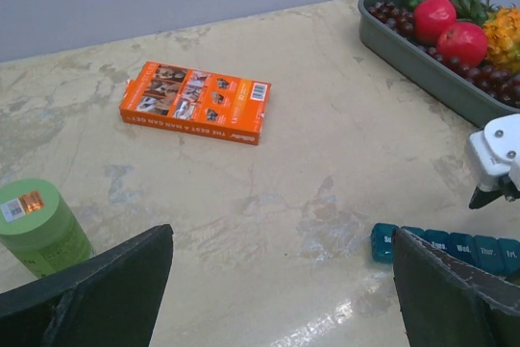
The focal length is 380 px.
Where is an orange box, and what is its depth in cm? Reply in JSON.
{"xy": [194, 101], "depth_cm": 47.8}
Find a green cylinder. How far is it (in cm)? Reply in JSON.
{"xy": [36, 226], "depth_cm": 26.6}
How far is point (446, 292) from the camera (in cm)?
9.4
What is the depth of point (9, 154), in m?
0.418
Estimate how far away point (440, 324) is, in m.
0.097
